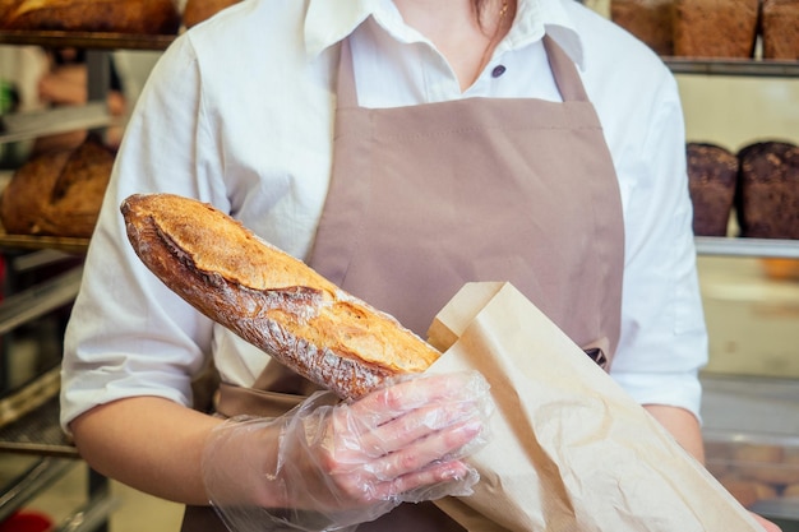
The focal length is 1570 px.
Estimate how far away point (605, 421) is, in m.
1.098
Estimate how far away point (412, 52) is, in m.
1.279
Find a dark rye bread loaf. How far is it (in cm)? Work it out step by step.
Position in the image: (711, 186)
Opposite edges: (709, 143), (712, 235)
Span in pixels = √((712 - 709)² + (235 - 143)²) = 92 px
Real span ≈ 11.0 cm
Depth = focal length · real span / span in pixels = 1570 · 11.0 / 92 = 187.7 cm
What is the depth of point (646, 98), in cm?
133.1
